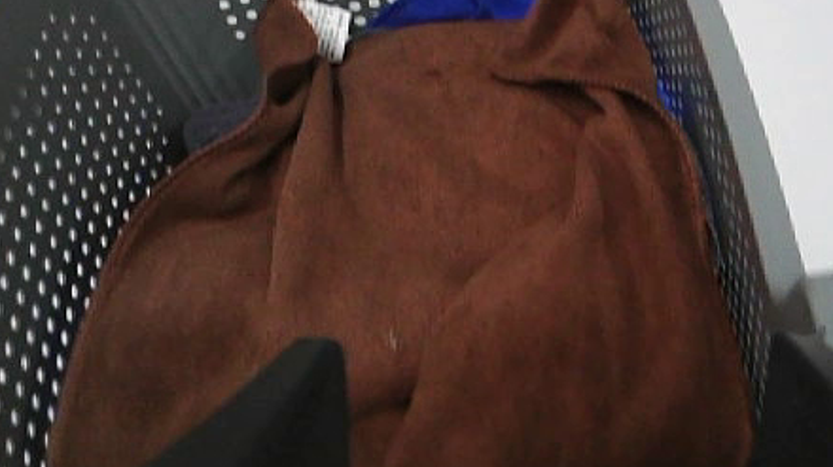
The small white tag within 60 centimeters of the fingers' ends?
A: Yes
B: No
A: Yes
